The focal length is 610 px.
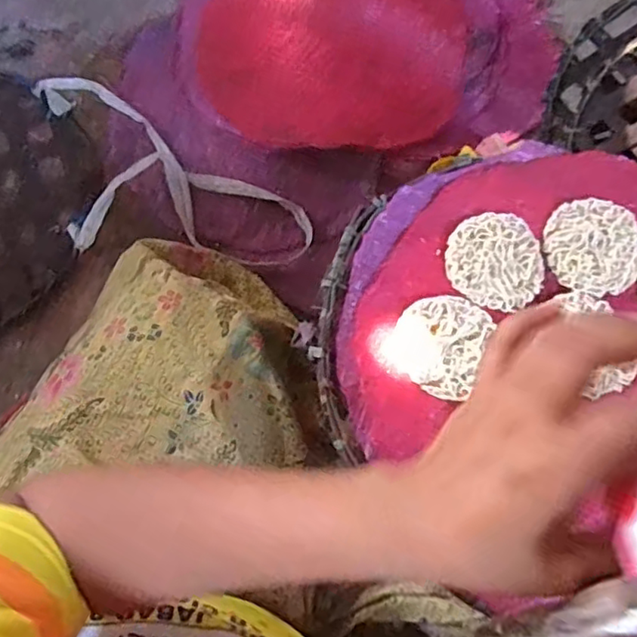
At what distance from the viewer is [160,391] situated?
1.544ft

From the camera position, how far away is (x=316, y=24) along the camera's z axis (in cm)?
76.0

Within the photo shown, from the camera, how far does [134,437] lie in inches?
17.89

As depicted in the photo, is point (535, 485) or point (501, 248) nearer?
point (535, 485)

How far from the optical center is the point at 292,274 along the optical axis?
69.2 cm

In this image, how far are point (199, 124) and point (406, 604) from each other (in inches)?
21.14

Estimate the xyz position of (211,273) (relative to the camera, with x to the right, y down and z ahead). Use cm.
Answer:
(-11.2, -4.8, 62.1)

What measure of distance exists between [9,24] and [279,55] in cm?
36.1

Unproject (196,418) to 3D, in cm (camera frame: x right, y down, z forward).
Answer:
(-9.5, 7.5, 46.6)

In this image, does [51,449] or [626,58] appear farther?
[626,58]

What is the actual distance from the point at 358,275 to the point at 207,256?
219 millimetres

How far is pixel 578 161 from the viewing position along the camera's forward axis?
0.521 m

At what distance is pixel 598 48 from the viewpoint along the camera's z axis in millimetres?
623

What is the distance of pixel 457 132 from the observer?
763 millimetres

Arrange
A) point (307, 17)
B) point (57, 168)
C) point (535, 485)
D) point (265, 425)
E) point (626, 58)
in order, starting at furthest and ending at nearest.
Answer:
1. point (307, 17)
2. point (57, 168)
3. point (626, 58)
4. point (265, 425)
5. point (535, 485)

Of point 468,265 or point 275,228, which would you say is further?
point 275,228

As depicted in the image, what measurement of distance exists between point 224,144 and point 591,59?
40.3 cm

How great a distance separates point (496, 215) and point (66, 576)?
387 millimetres

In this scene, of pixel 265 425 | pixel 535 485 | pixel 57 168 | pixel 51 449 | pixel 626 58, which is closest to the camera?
pixel 535 485

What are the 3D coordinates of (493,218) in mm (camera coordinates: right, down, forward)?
(135, -82, 492)

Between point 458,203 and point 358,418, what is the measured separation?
0.632 feet

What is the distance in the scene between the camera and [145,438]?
45.5 centimetres

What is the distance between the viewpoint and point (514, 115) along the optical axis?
79.4 cm
